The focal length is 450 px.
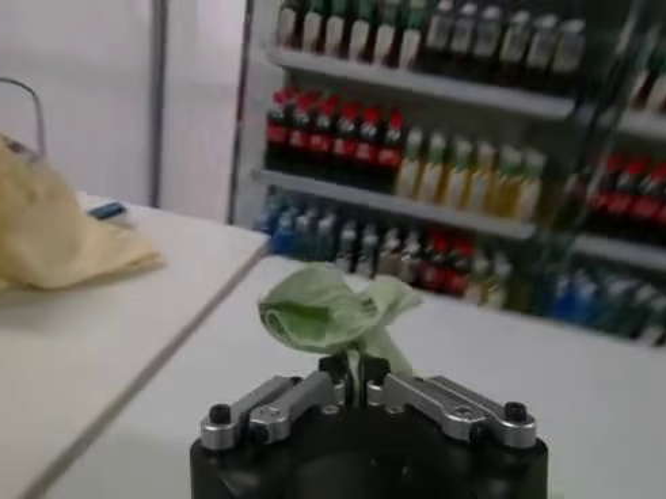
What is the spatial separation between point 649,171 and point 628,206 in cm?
11.6

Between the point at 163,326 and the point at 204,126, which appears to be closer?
the point at 163,326

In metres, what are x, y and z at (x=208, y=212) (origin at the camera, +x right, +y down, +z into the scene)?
(-0.669, -0.198, 2.386)

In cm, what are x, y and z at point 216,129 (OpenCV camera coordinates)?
(-58.5, -59.9, 223.6)

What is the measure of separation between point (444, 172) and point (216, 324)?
108.1 cm

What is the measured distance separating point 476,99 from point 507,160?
20.9cm

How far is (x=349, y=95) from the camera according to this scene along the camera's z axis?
161.8 cm

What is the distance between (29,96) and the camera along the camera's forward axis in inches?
86.59

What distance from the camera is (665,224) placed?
132.5 cm

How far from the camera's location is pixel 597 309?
1.407 meters

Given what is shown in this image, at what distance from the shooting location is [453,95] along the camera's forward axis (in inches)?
51.02

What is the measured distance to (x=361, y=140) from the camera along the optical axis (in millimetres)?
1387

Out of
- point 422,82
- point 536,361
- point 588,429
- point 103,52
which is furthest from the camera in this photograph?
point 103,52

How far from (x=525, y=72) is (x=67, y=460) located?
1406mm

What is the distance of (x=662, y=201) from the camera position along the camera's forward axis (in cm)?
130.9

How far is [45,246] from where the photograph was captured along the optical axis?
0.470 metres

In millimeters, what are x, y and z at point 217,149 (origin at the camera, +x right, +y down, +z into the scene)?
(-586, -504, 2268)

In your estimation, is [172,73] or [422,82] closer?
[422,82]

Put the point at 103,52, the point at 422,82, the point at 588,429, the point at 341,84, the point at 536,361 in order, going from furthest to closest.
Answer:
the point at 103,52, the point at 341,84, the point at 422,82, the point at 536,361, the point at 588,429

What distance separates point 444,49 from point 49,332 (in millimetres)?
1254

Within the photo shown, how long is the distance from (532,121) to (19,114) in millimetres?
2386

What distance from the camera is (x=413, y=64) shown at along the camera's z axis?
132.5 centimetres
